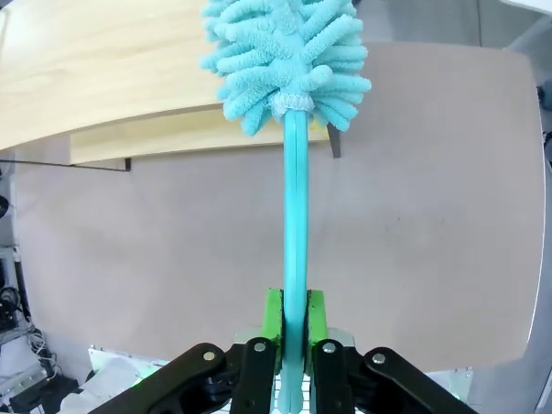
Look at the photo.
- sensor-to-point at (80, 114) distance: 0.253 m.
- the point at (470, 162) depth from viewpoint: 0.461 m.
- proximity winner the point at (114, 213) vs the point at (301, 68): The point at (301, 68).
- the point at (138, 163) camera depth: 0.639 m.
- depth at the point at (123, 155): 0.458 m.
